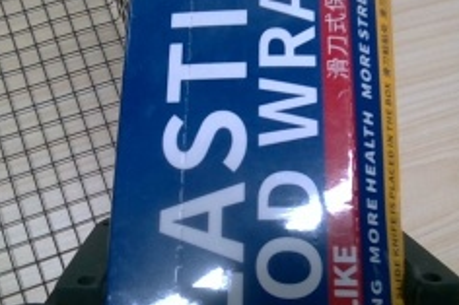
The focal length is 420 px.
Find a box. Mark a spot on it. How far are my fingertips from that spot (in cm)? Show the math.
Where the fingertips would meet: pixel (236, 243), depth ≈ 11.4 cm
Box: pixel (255, 224), depth ≈ 7.3 cm
Forward = object depth − fingertip depth = 7.3 − 11.4 = -4.1 cm
Right of the fingertips ≈ 0.0 cm
Down from the fingertips ≈ -0.6 cm
Straight-line distance = √(forward² + right² + down²) = √((-4.1)² + 0.0² + (-0.6)²) = 4.1 cm
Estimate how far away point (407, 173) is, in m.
0.272
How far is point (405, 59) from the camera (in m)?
0.286
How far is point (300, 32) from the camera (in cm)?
8.0
